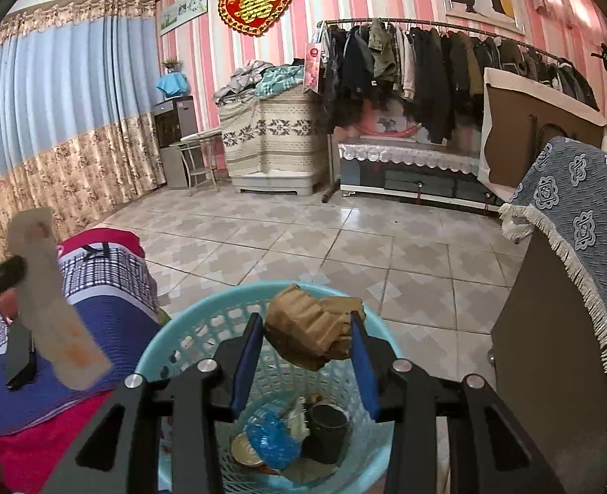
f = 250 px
[INFO] the surface at x=216, y=190 depth value (feet): 8
[INFO] the surface at x=351, y=286 vs the surface at x=404, y=181 nearer camera: surface at x=351, y=286
[INFO] less depth (the surface at x=197, y=112 vs the surface at x=341, y=401): surface at x=341, y=401
